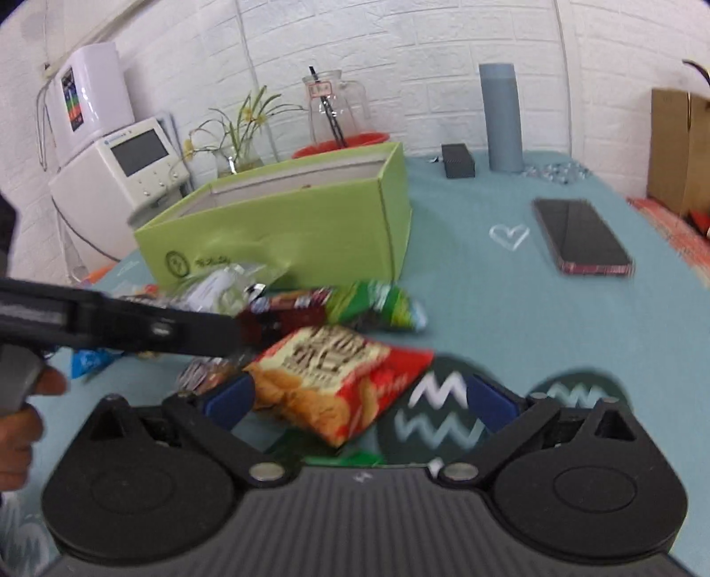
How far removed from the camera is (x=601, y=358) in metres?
0.17

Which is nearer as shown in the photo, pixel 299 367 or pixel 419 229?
pixel 299 367

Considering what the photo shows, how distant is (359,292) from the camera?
221 millimetres

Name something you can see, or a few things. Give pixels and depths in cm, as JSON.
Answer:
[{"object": "red cracker packet", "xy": [341, 377], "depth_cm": 15.6}, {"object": "black block", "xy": [458, 160], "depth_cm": 47.6}, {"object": "phone", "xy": [581, 235], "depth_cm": 27.3}, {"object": "grey cylinder", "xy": [501, 118], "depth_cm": 43.8}, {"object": "green packet", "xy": [381, 302], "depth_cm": 21.3}, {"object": "plant vase", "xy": [239, 150], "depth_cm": 61.3}]

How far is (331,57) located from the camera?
0.57 meters

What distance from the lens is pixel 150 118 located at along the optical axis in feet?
2.20

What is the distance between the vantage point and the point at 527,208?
1.173 feet

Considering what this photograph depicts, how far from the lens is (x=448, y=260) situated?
0.29 m

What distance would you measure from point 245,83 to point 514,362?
0.80m

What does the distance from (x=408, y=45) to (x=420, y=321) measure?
60.7 centimetres

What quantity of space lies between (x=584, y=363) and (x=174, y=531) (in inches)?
8.42

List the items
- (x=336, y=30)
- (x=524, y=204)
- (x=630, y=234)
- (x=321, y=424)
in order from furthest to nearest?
(x=336, y=30)
(x=524, y=204)
(x=630, y=234)
(x=321, y=424)

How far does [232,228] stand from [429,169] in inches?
15.83

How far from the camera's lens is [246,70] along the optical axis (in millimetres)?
609

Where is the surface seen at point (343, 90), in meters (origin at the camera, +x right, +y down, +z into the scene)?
(-0.043, -0.385, 0.537)

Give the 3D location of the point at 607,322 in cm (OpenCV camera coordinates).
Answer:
(17.1, 1.9, 19.0)

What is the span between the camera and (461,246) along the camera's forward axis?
310 millimetres

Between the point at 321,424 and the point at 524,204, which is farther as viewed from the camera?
the point at 524,204
